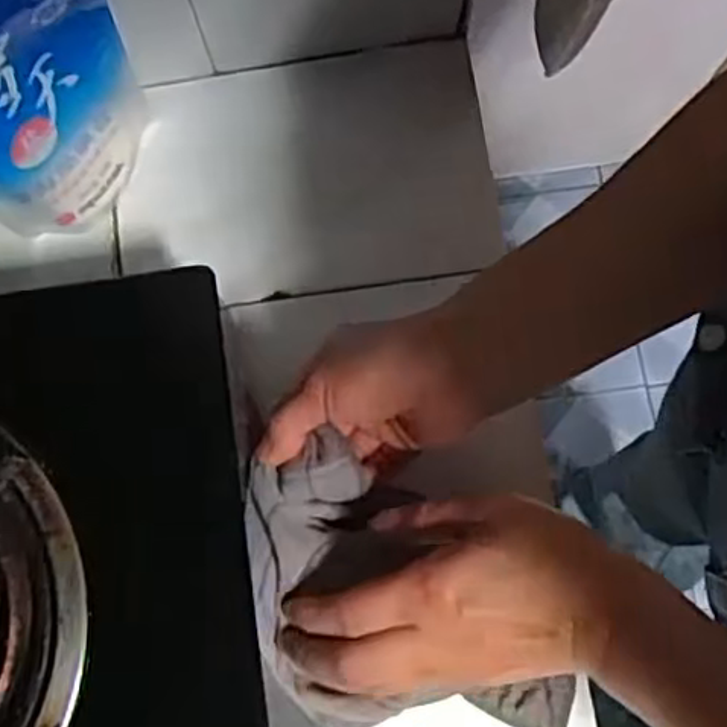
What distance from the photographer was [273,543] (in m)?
0.428

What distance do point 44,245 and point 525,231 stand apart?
0.847m

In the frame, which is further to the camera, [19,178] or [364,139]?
[364,139]

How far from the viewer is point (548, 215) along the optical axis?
4.211ft

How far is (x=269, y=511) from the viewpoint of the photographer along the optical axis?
430 millimetres

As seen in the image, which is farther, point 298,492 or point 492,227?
point 492,227

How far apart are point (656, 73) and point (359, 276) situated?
21.18 inches

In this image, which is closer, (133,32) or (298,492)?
(298,492)

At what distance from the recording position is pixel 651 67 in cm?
89.9

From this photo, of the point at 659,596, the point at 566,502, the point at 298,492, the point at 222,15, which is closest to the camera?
the point at 659,596

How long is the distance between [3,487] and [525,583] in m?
0.242

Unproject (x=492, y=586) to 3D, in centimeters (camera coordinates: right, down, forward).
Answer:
(5.3, 9.1, 38.0)

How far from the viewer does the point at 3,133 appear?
41.8 centimetres

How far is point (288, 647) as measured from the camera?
1.392ft

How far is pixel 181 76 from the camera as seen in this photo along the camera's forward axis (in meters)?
0.538

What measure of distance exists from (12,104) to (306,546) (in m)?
0.244

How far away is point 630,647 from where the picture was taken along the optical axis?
35.3cm

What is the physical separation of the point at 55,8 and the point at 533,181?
3.159 feet

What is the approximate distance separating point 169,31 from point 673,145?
0.284 meters

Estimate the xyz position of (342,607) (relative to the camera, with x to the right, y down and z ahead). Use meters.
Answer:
(-0.009, 0.104, 0.395)

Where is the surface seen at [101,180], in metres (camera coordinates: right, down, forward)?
(-0.145, -0.102, 0.500)

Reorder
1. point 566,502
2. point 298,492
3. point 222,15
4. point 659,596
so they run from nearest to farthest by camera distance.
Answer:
point 659,596, point 298,492, point 222,15, point 566,502

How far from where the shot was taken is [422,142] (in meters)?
0.531
